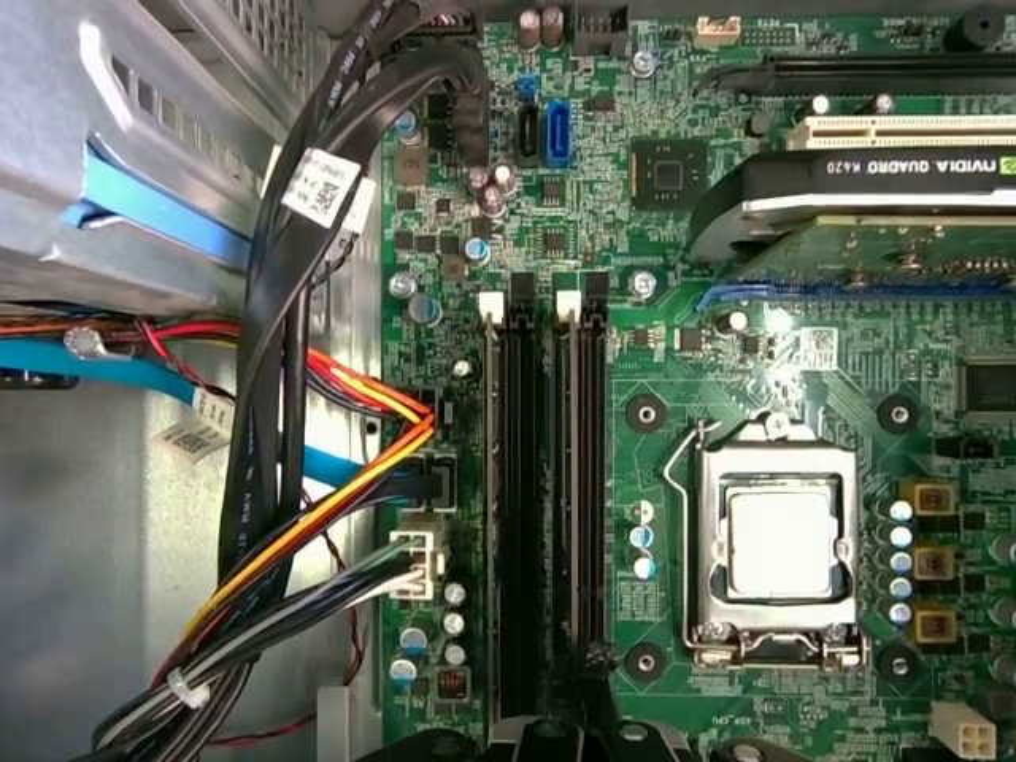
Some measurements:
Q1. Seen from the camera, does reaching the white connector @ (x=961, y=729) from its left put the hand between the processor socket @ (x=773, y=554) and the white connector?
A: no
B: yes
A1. B

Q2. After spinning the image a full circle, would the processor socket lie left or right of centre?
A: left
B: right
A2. B

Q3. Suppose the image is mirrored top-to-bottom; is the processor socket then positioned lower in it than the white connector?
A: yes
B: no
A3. A

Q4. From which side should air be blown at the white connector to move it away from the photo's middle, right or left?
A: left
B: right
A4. A

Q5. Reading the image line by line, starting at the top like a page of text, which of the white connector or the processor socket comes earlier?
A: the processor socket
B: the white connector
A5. A

